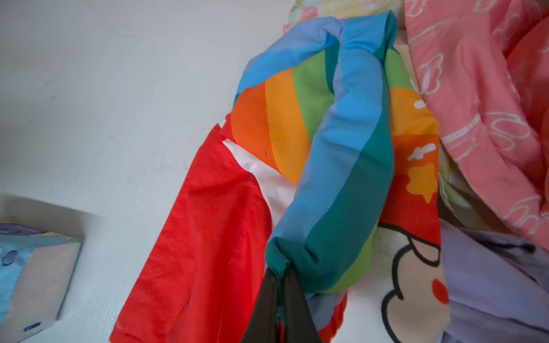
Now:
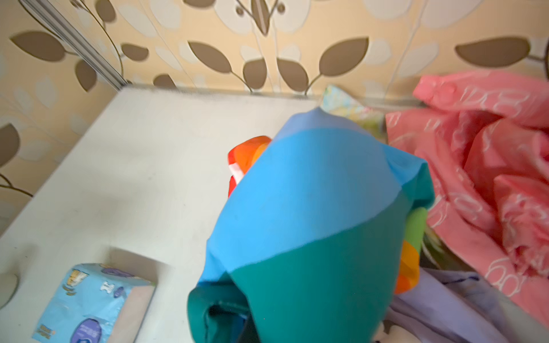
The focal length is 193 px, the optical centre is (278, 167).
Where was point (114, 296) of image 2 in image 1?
[3, 263]
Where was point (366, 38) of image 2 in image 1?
out of view
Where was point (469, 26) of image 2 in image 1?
out of view
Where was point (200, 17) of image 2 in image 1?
out of view
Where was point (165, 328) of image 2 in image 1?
[102, 289]
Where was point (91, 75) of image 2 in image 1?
out of view
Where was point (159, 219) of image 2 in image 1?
[76, 156]
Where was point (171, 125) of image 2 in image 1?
[77, 15]
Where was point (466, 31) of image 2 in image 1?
out of view
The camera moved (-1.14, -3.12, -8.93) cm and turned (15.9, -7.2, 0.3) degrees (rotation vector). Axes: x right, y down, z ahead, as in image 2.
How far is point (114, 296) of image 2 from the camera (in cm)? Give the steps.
In image 1: (3, 263)
Lens distortion: small, but non-square pixels can throw off triangulation
Estimated depth ≈ 28.4 cm
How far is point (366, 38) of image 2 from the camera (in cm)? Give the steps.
In image 1: out of view, so can't triangulate
Estimated depth ≈ 37.3 cm
